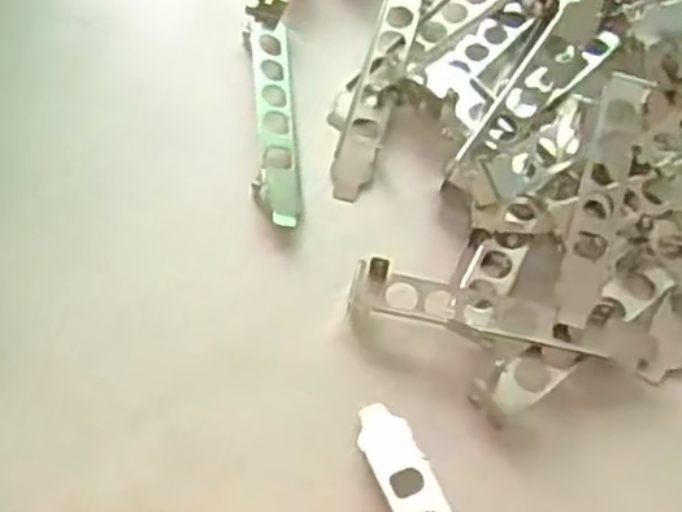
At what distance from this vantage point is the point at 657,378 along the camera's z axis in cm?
35.7

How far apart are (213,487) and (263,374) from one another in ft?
0.16

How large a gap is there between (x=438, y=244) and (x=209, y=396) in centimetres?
11.5

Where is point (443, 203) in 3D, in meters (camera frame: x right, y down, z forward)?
(0.044, -0.023, 0.394)

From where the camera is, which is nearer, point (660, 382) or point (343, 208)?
point (660, 382)

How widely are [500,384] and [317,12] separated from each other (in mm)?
209

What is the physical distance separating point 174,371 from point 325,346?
2.36 inches

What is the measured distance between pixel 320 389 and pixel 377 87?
149 millimetres

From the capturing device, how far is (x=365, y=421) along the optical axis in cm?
34.4

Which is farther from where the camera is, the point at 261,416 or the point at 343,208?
the point at 343,208

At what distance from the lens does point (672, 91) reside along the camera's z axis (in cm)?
41.7

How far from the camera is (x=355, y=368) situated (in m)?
0.36

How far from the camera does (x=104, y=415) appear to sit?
0.34 meters

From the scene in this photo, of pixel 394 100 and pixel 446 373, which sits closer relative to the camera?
pixel 446 373

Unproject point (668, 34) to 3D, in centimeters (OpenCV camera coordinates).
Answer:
(15.3, -10.4, 42.8)

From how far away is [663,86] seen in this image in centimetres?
41.8

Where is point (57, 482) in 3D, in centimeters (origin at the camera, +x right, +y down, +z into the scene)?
(-10.3, 8.3, 33.1)

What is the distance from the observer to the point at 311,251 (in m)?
0.38

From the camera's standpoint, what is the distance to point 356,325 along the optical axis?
0.36 m

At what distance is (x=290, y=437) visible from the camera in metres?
0.34
